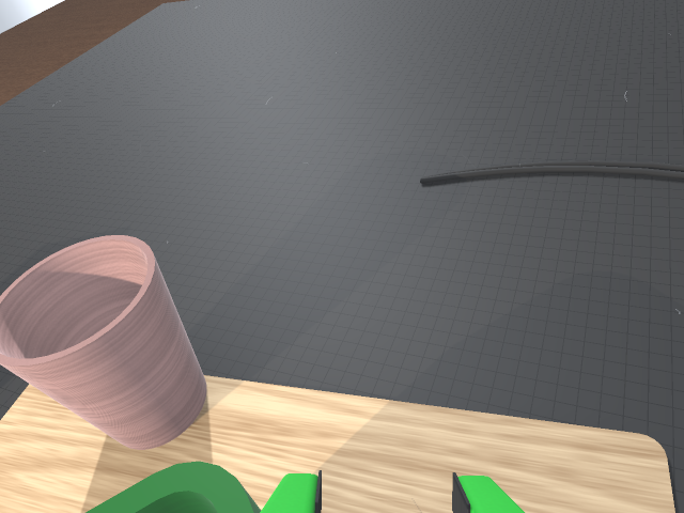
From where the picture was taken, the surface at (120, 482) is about 23.4 centimetres away.
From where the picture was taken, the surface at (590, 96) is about 38.7 centimetres away.
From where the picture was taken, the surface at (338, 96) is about 47.9 centimetres away.
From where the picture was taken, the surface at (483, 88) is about 43.2 centimetres away.
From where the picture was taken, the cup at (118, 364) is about 19.8 centimetres away.
